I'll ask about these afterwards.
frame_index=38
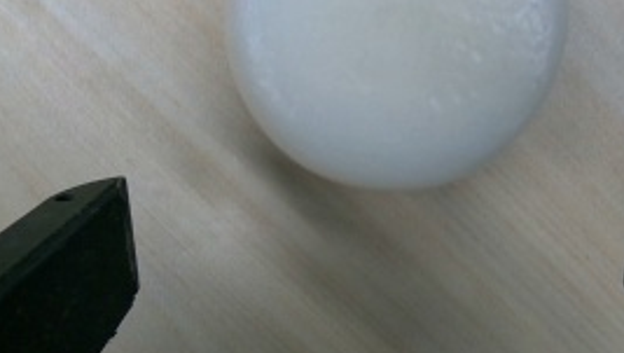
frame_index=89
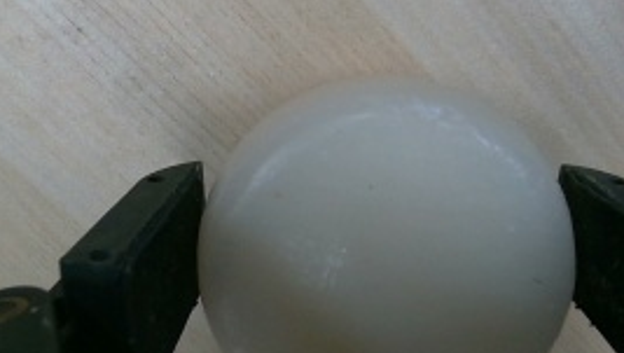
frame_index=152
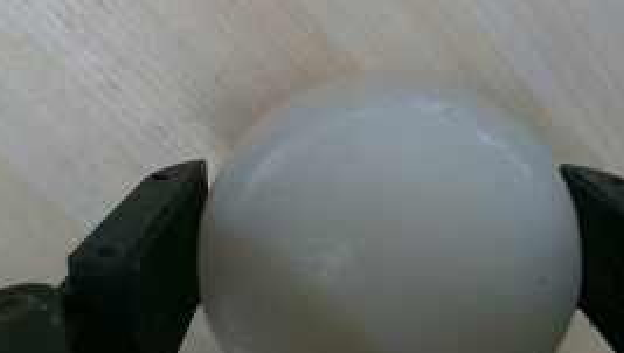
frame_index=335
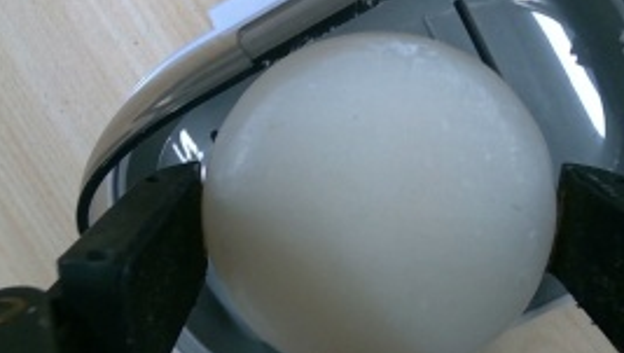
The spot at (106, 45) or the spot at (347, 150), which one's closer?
spot at (347, 150)
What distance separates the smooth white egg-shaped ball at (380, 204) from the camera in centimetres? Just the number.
7.4
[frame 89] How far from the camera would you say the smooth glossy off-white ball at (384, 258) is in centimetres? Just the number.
7.3
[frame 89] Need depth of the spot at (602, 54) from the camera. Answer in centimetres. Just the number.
10.8
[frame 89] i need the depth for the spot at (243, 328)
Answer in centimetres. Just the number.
7.9
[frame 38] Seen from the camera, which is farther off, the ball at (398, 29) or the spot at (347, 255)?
spot at (347, 255)
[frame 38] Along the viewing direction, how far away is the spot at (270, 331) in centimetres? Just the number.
14.6
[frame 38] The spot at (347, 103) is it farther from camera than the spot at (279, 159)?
No
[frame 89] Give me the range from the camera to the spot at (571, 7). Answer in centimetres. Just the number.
10.6
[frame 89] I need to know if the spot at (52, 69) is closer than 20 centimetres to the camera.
Yes
